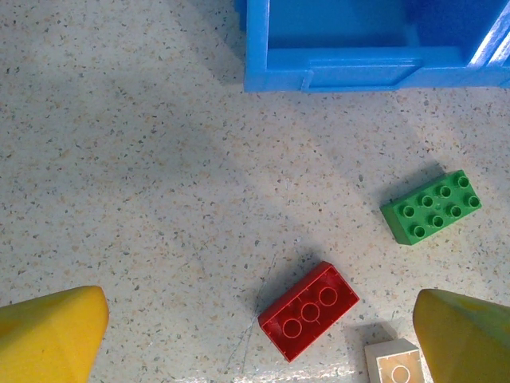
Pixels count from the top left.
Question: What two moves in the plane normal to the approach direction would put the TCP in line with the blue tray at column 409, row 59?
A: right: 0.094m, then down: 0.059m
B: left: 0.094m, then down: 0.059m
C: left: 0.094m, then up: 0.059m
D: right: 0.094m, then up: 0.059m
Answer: D: right: 0.094m, then up: 0.059m

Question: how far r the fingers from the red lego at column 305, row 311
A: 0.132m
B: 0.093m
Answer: A: 0.132m

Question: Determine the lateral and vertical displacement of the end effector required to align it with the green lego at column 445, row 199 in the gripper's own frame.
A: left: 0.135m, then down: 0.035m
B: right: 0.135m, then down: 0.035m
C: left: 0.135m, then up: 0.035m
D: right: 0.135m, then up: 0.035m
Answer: B: right: 0.135m, then down: 0.035m

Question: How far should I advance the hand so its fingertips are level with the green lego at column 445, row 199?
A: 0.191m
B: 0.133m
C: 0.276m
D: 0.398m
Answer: B: 0.133m

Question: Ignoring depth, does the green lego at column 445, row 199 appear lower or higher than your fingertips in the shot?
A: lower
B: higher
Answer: B: higher

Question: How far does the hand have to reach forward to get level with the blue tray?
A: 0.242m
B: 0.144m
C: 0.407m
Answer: B: 0.144m

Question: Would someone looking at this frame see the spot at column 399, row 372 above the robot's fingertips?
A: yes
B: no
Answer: B: no

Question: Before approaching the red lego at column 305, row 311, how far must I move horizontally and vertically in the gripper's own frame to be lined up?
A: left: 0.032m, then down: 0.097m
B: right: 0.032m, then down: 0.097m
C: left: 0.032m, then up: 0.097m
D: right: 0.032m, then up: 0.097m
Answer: B: right: 0.032m, then down: 0.097m

